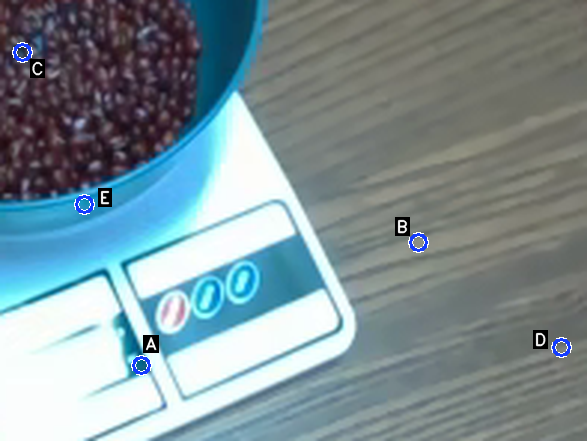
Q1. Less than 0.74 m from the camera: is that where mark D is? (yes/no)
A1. Yes.

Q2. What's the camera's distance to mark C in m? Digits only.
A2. 0.354

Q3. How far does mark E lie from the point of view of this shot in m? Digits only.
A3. 0.286

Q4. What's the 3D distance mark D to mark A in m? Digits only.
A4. 0.165

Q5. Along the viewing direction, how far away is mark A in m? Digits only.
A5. 0.348

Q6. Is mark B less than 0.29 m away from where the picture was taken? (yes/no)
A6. No.

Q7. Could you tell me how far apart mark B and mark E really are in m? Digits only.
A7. 0.165

